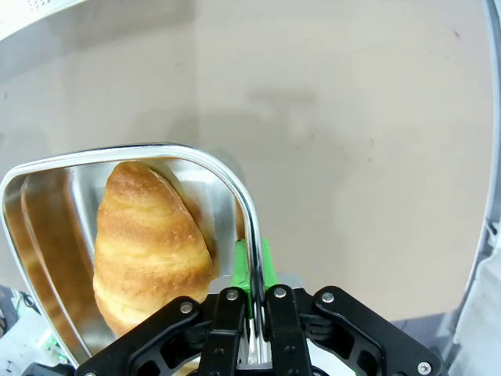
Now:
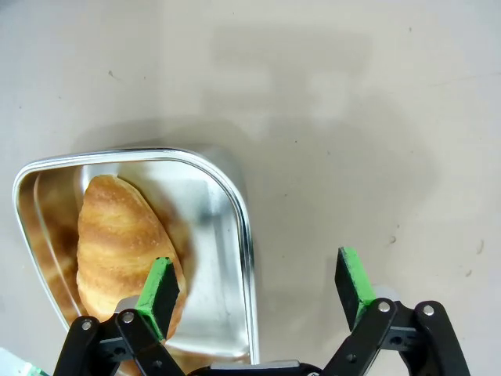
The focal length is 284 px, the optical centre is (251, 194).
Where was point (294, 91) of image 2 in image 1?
[258, 70]
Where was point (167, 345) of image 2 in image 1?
hidden
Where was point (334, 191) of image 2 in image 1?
[278, 112]
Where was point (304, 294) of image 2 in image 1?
[271, 170]
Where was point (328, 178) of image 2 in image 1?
[275, 106]
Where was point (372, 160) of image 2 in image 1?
[294, 97]
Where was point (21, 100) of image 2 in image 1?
[121, 77]
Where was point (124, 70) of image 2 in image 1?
[185, 64]
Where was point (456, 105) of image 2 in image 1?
[334, 70]
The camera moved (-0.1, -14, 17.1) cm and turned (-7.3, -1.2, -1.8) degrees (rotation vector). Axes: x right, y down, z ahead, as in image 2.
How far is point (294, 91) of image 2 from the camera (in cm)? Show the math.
Match in image 1: (258, 70)
Lens distortion: too large to triangulate
Estimated depth: about 13.4 cm
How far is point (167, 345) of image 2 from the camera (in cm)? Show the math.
Match in image 1: hidden, so can't triangulate
Estimated depth: about 20.5 cm
